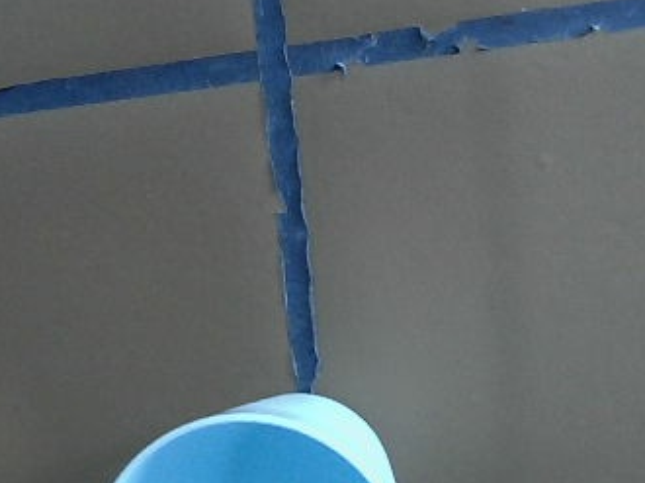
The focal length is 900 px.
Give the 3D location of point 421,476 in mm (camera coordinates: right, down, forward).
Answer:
(31, 74, 283)

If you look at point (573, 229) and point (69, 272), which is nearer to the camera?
point (573, 229)

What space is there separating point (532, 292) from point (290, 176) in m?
0.083

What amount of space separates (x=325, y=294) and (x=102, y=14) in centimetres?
11.6

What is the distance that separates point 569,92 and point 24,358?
0.638 ft

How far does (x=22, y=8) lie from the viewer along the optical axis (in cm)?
29.6

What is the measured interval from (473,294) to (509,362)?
0.078 ft

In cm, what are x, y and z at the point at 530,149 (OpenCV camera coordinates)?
(6.3, -2.8, 27.7)

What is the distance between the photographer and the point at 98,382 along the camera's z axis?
0.295 meters

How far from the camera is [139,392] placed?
0.294 metres

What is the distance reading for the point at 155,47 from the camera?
0.291m

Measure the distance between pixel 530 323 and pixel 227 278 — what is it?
96mm

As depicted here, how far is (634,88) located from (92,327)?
0.185 m

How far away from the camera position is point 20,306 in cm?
29.8

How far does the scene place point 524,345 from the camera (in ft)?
0.913

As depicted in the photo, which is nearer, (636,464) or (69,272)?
(636,464)

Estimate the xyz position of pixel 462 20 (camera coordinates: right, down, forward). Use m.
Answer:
(0.043, -0.068, 0.279)

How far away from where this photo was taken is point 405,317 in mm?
283

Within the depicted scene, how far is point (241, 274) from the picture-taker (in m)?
0.289

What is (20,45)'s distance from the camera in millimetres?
297
